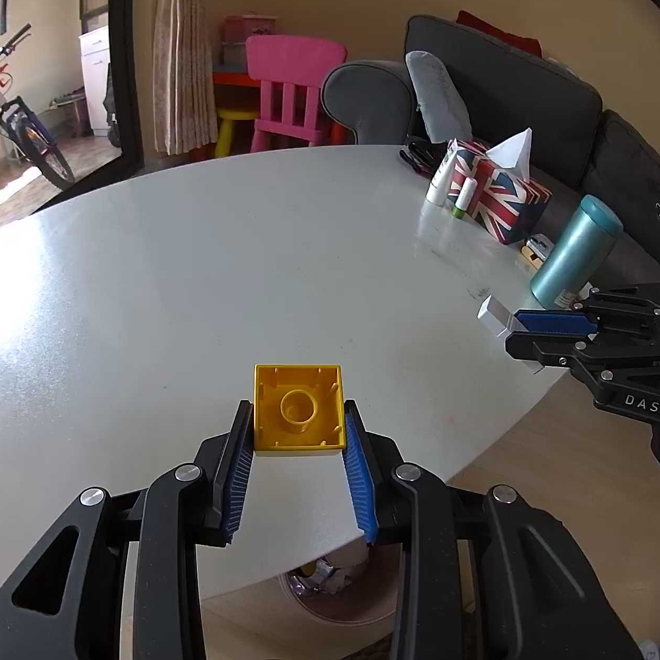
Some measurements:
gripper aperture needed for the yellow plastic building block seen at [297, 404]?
Around 32 mm.
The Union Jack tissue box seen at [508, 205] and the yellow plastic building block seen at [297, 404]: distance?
Around 453 mm.
